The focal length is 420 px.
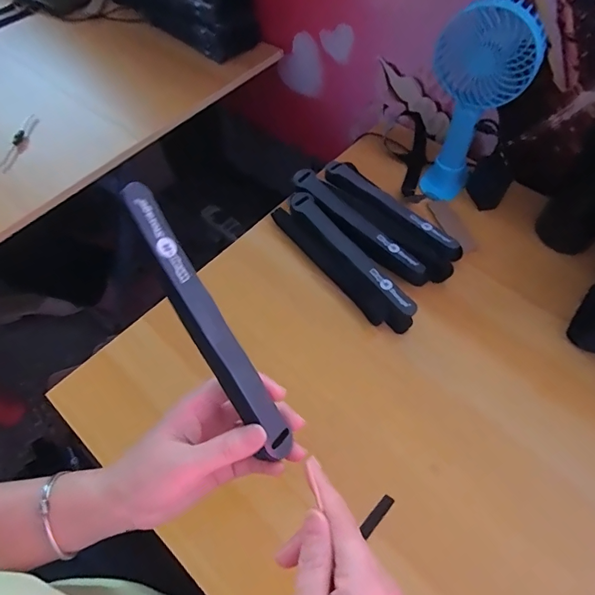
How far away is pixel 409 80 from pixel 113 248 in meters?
0.644

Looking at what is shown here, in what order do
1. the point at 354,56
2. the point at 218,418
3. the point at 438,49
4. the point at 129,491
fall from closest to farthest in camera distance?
the point at 129,491 < the point at 218,418 < the point at 438,49 < the point at 354,56

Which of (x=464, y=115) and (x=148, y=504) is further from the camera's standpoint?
(x=464, y=115)

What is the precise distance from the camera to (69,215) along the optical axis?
800mm

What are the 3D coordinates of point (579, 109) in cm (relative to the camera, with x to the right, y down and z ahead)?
(34.4, -22.9, 51.5)

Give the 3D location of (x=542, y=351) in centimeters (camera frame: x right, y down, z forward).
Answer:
(26.9, 6.0, 46.3)

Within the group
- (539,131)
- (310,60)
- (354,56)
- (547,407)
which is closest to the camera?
(547,407)

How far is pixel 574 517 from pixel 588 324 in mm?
189

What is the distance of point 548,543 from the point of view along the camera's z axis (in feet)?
1.251

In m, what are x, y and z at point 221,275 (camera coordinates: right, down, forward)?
(-0.094, -0.028, 0.525)

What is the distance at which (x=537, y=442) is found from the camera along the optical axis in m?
0.420

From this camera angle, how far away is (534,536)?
1.267 feet

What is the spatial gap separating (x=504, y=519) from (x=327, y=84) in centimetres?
74.0

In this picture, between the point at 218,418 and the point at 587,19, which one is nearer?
the point at 218,418

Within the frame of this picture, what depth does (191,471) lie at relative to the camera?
270mm

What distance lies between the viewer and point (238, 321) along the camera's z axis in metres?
0.509

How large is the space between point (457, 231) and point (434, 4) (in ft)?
0.987

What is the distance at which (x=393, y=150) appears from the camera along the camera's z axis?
25.05 inches

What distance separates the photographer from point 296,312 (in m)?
0.515

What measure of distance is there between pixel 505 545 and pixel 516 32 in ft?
1.649

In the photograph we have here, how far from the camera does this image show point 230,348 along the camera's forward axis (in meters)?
0.291

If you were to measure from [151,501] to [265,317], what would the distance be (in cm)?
27.0

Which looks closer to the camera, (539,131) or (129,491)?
(129,491)
